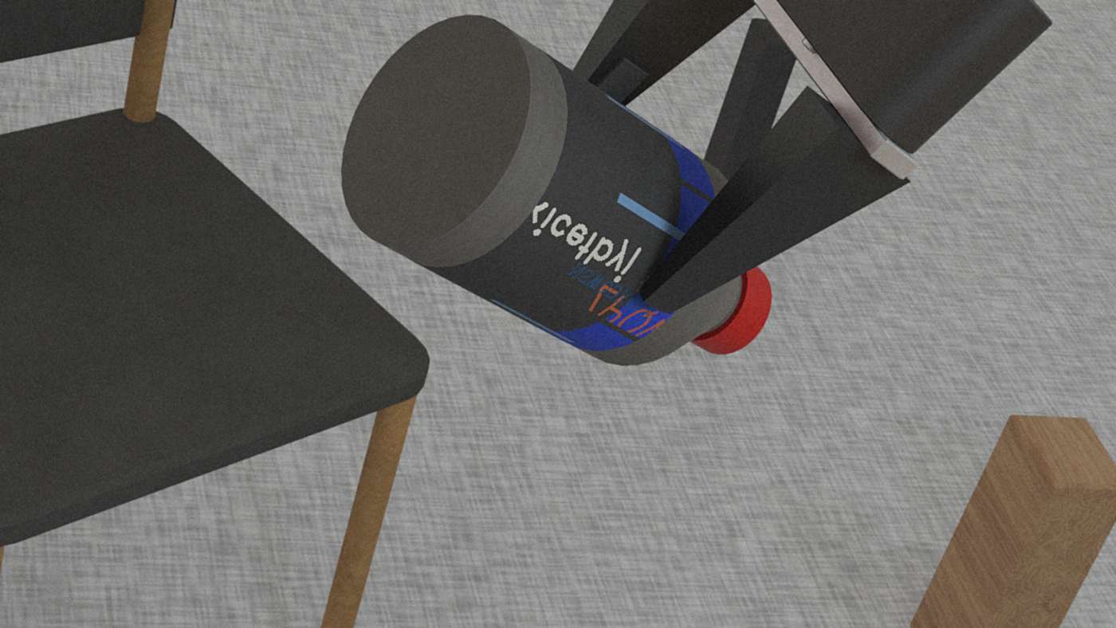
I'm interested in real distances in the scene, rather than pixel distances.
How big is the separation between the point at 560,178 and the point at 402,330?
1204 mm

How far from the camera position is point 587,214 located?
557 millimetres

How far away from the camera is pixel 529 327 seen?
2600 mm

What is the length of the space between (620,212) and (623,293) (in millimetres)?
26

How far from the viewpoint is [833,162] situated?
0.55 m

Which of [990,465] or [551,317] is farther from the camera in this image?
[990,465]

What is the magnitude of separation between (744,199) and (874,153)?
1.45 inches

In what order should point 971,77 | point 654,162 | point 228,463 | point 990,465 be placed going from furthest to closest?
1. point 990,465
2. point 228,463
3. point 654,162
4. point 971,77

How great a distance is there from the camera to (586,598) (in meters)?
2.23

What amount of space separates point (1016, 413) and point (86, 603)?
4.053 feet

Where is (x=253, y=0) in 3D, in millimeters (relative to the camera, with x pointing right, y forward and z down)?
(-435, 3080, -449)

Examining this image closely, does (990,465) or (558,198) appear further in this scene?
(990,465)

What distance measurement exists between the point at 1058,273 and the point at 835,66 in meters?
2.56

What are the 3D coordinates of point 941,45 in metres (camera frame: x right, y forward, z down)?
(0.095, 0.535, -0.067)

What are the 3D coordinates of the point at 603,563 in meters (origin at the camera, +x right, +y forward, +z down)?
(0.049, 2.286, 0.266)

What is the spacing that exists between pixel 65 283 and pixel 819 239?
4.799ft

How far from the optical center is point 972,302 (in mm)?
2908

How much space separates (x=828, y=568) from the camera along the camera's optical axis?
2.37 m

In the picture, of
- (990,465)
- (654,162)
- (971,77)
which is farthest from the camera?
(990,465)

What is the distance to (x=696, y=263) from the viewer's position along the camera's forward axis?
568 millimetres

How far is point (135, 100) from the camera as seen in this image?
6.170 ft

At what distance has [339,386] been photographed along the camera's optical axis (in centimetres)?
166.3
